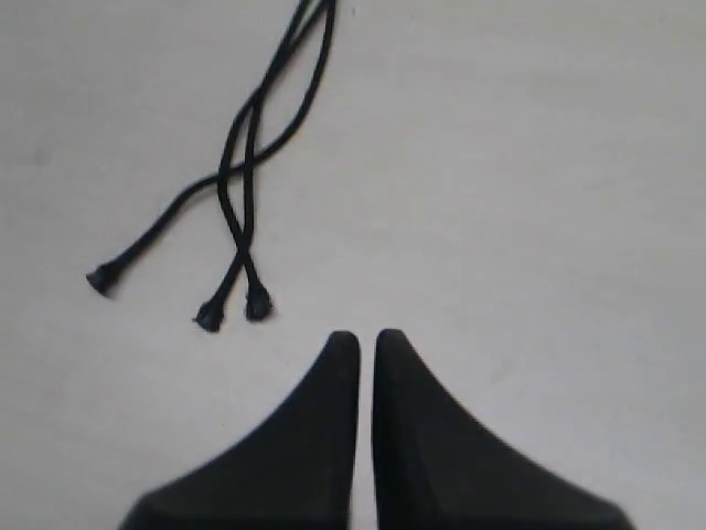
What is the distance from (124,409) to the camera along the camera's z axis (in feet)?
1.15

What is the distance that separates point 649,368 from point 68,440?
0.36 m

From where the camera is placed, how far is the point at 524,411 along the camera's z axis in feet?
1.06

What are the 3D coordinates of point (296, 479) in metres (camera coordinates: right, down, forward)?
(-0.006, 0.026, 0.061)

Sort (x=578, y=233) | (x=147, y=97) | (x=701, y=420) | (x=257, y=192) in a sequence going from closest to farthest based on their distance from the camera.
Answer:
(x=701, y=420), (x=578, y=233), (x=257, y=192), (x=147, y=97)

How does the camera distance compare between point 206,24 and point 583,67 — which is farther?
point 206,24

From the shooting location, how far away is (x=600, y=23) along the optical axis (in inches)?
17.49

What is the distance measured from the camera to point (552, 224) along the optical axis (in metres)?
0.37

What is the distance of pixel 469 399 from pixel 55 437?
0.26m

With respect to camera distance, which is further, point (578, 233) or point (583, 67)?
point (583, 67)

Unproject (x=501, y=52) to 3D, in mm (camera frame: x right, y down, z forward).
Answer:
(121, -154, 443)

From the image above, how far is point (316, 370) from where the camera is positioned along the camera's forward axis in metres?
0.10

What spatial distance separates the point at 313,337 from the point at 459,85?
23.1cm

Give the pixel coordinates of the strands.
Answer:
(248, 144)

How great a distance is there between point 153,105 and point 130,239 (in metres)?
0.12

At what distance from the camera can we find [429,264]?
371mm

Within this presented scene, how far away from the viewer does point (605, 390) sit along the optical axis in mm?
323

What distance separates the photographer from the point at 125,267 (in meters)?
0.40
